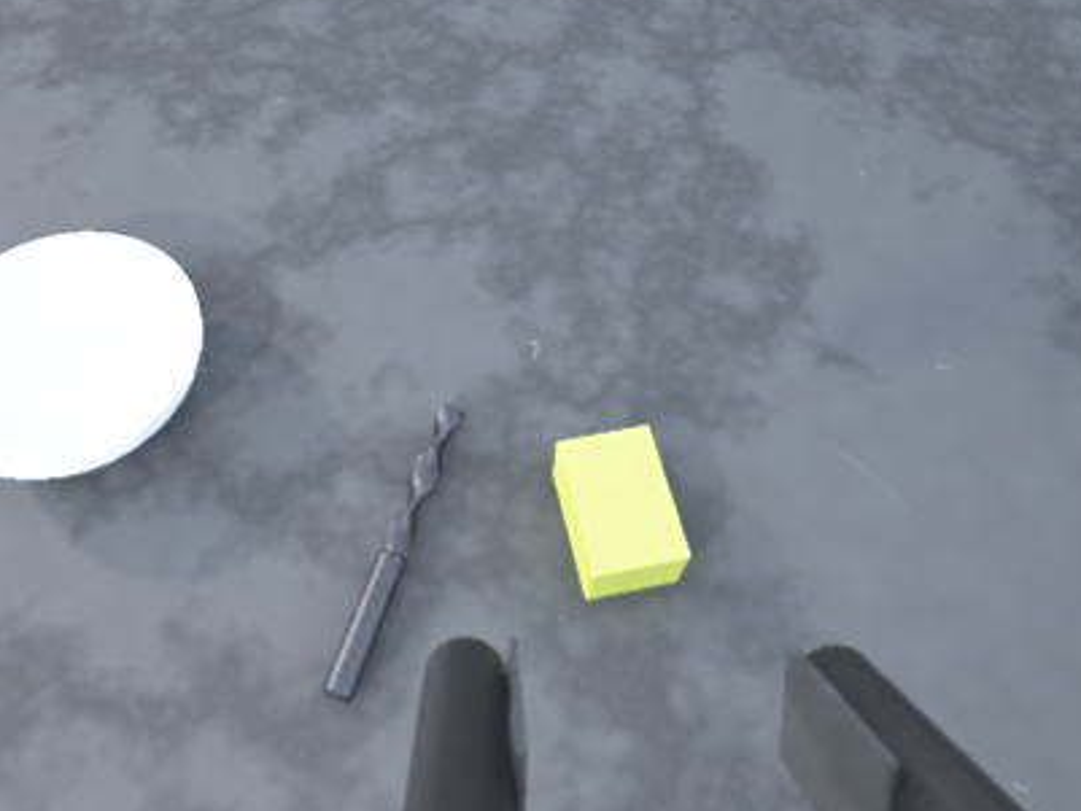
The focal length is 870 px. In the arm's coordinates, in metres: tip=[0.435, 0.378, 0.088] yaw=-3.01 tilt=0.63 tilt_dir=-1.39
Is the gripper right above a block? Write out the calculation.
Block: at (618, 513)
Spot straight below the gripper: (583, 780)
Gap right in the image ≈ 0.011 m
Gap up in the image ≈ 0.064 m
Image right, in the arm's axes = (cos(yaw), sin(yaw)) = (cos(-3.01), sin(-3.01)) = (-0.991, -0.131)
Image up, in the arm's axes = (-sin(yaw), cos(yaw)) = (0.131, -0.991)
Move = gap right × image right + gap up × image up = 0.011 × (-0.991, -0.131) + 0.064 × (0.131, -0.991) = (-0.003, -0.065) m
New position = tip + move = (0.435, 0.378) + (-0.003, -0.065) = (0.432, 0.313) m
Distance to move = √((-0.003)² + (-0.065)²) = 0.065 m
Lined up (within 0.02 m)? 0.065 ≥ 0.02, so no
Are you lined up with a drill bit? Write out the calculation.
Drill bit: at (389, 567)
Spot straight below the gripper: (583, 780)
Gap right in the image ≈ -0.052 m
Gap up in the image ≈ 0.052 m
Image right, in the arm's axes = (cos(yaw), sin(yaw)) = (cos(-3.01), sin(-3.01)) = (-0.991, -0.131)
Image up, in the arm's axes = (-sin(yaw), cos(yaw)) = (0.131, -0.991)
Move = gap right × image right + gap up × image up = -0.052 × (-0.991, -0.131) + 0.052 × (0.131, -0.991) = (0.058, -0.045) m
New position = tip + move = (0.435, 0.378) + (0.058, -0.045) = (0.493, 0.333) m
Distance to move = √(0.058² + (-0.045)²) = 0.073 m
Lined up (within 0.02 m)? 0.073 ≥ 0.02, so no
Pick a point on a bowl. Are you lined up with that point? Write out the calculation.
Bowl: at (57, 357)
Spot straight below the gripper: (583, 780)
Gap right in the image ≈ -0.163 m
Gap up in the image ≈ 0.122 m
Image right, in the arm's axes = (cos(yaw), sin(yaw)) = (cos(-3.01), sin(-3.01)) = (-0.991, -0.131)
Image up, in the arm's axes = (-sin(yaw), cos(yaw)) = (0.131, -0.991)
Move = gap right × image right + gap up × image up = -0.163 × (-0.991, -0.131) + 0.122 × (0.131, -0.991) = (0.178, -0.100) m
New position = tip + move = (0.435, 0.378) + (0.178, -0.100) = (0.613, 0.278) m
Distance to move = √(0.178² + (-0.100)²) = 0.204 m
Lined up (within 0.02 m)? 0.204 ≥ 0.02, so no
